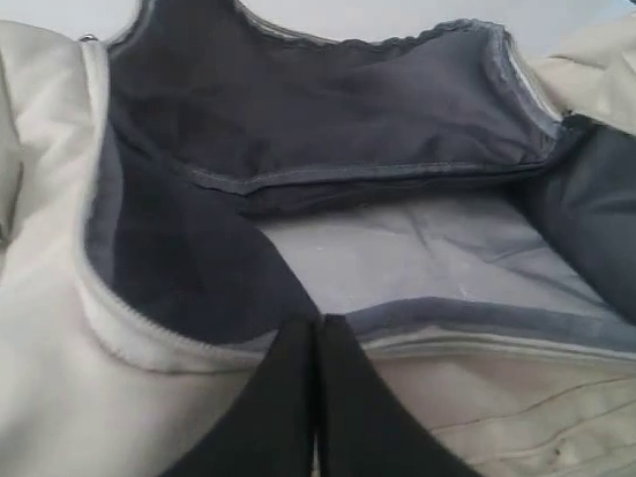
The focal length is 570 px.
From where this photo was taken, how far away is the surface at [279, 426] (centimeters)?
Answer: Approximately 7.8 centimeters.
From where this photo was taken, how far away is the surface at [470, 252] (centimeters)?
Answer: Approximately 34.0 centimeters.
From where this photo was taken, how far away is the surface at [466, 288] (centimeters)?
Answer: Approximately 32.0 centimeters.
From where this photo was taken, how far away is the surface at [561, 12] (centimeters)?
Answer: Approximately 71.7 centimeters.
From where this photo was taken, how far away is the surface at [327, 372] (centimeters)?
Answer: Approximately 9.2 centimeters.
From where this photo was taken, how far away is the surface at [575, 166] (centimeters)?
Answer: Approximately 32.2 centimeters.
